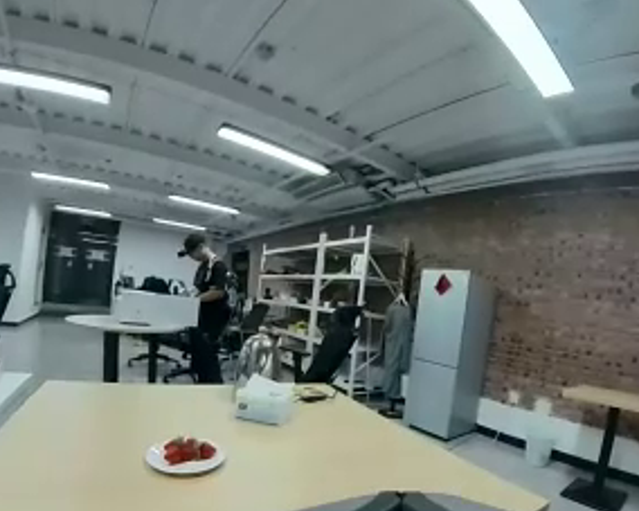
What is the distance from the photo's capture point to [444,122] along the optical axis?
297.0cm

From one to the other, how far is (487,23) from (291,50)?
1.492 meters

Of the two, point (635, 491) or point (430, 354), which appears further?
point (430, 354)

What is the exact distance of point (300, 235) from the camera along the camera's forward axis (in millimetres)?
5917

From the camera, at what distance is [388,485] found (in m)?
0.536

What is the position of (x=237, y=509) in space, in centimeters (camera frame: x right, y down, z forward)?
(-14.6, 38.2, 43.7)

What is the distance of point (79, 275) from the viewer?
17.680ft

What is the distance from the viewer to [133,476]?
1.630 ft

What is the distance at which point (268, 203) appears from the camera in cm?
592.8

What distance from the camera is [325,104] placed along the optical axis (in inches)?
122.63

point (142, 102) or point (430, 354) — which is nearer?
point (430, 354)

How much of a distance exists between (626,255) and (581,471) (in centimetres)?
179.8

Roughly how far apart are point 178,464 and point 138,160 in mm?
5296

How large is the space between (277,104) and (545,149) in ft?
8.270

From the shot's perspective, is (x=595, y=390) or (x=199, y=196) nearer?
(x=595, y=390)

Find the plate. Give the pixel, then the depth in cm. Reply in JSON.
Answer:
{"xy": [190, 458], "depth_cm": 57.0}

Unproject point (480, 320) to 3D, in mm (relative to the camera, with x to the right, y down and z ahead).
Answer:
(1420, 548, 2742)

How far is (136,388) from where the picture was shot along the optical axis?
0.988 m
